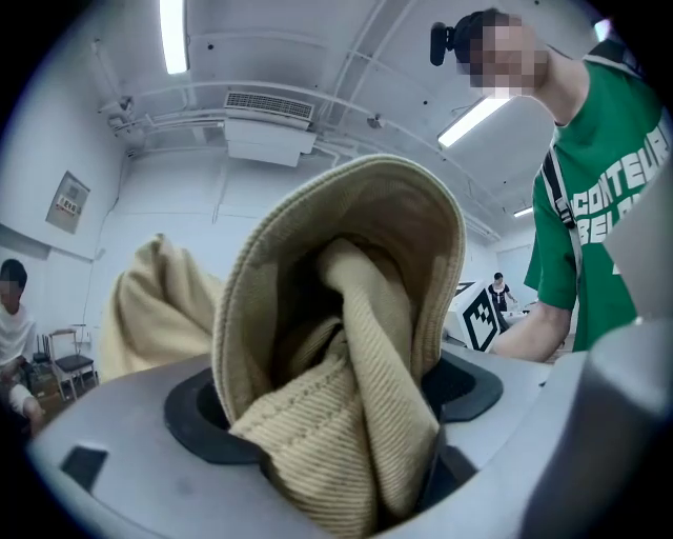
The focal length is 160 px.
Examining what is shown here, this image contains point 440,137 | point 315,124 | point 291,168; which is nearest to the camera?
point 440,137

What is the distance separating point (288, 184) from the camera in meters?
1.90

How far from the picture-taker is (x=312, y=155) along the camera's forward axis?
1699 millimetres

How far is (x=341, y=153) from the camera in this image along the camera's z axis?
1.59m

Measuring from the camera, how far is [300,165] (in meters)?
1.99

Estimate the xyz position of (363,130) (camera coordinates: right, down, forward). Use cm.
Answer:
(33.4, -190.0, 175.3)

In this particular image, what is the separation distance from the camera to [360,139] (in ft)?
5.61

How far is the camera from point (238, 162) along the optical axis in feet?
5.47

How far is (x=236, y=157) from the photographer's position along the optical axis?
149.6 cm

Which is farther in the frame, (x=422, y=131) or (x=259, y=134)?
(x=422, y=131)

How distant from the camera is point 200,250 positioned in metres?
1.39

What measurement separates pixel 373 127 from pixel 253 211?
157.3cm

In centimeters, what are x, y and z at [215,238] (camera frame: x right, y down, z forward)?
(-135.6, -33.6, 147.3)

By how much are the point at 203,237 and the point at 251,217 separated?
0.59 m

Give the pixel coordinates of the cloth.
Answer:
(348, 367)

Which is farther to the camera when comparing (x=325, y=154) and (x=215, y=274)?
(x=325, y=154)

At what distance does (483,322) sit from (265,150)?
7.174ft

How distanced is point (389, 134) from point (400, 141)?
207mm
